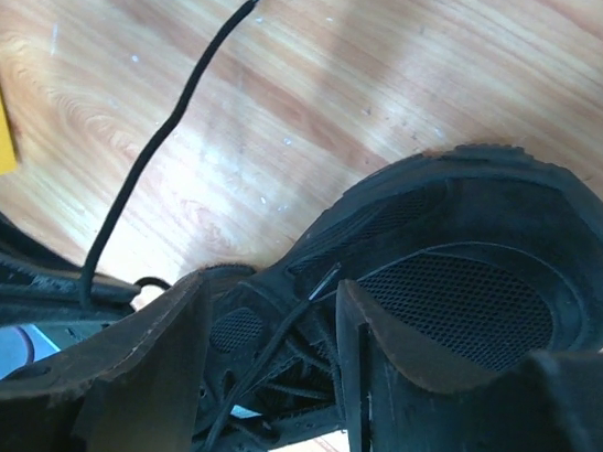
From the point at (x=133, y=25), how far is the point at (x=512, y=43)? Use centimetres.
19.0 centimetres.

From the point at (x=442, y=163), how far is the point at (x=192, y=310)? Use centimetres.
10.9 centimetres.

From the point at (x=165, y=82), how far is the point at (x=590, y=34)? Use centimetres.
19.9 centimetres.

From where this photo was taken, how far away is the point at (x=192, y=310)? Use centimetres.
11.9 centimetres.

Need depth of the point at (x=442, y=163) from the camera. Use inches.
7.0 inches.

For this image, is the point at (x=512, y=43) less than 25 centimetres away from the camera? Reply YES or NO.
YES.

